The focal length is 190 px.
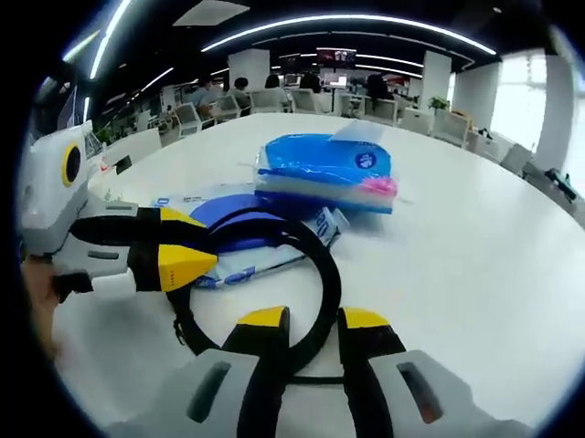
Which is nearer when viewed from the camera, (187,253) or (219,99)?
(187,253)

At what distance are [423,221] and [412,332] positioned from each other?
0.469 feet

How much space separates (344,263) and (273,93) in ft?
10.101

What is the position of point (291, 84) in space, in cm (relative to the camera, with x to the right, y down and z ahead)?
(-30.8, -257.2, 290.4)

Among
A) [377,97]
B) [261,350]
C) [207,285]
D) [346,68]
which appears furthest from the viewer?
[346,68]

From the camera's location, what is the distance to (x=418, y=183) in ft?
0.930

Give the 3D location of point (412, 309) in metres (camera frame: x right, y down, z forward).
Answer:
(0.081, 0.067, 0.124)

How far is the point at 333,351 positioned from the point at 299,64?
12.769 ft

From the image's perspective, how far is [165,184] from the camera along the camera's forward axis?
11.01 inches

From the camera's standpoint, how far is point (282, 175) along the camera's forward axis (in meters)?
0.174

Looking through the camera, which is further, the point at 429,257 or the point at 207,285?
the point at 429,257

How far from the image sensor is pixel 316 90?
193.1cm

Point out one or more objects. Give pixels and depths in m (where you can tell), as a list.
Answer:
- blue tissue pack (324,169): 0.177 m
- bag (212,212): 0.187 m
- hoop (331,273)
- table (476,265)

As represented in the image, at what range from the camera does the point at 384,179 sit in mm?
170

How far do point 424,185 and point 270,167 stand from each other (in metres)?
0.254

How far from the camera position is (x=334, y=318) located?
112 millimetres

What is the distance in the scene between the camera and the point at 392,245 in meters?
0.178

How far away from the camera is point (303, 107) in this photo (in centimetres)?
208.6
